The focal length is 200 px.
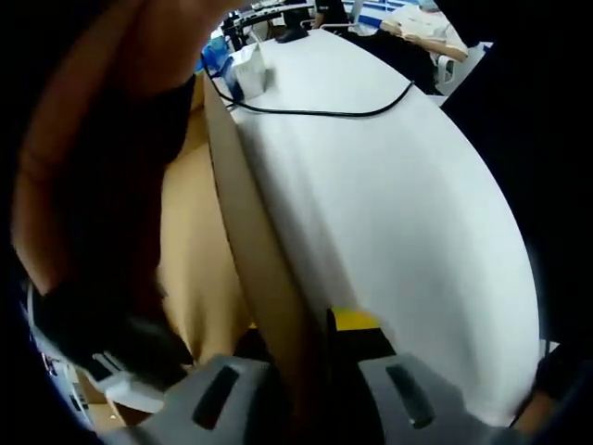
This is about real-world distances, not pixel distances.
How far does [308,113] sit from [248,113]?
8.5cm

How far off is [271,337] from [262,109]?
0.247m

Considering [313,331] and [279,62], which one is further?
[279,62]

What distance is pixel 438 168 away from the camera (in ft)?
0.492

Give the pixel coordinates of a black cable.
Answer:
[324, 113]

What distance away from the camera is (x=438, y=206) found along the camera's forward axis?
13.8cm

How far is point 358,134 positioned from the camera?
0.177 m

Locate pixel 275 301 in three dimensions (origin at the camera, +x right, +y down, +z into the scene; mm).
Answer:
(-17, 38, 92)

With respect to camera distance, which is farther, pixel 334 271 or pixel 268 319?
pixel 334 271

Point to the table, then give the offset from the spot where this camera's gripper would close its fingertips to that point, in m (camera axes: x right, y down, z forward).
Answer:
(399,204), offset (0.075, -0.067, 0.021)

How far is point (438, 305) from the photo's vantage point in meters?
0.112

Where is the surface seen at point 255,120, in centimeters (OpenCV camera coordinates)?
(-6.8, -13.1, 21.3)

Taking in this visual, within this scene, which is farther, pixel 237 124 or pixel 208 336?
pixel 237 124

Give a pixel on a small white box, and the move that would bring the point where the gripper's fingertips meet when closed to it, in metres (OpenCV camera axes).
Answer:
[250,72], offset (-0.079, -0.260, 0.075)

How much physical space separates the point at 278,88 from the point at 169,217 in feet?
0.754

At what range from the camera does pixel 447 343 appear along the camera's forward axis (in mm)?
99

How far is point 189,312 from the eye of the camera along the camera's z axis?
0.439ft

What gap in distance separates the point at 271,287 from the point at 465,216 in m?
0.164

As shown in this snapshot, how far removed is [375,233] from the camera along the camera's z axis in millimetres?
141

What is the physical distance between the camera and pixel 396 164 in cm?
15.8

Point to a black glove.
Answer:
(91,323)
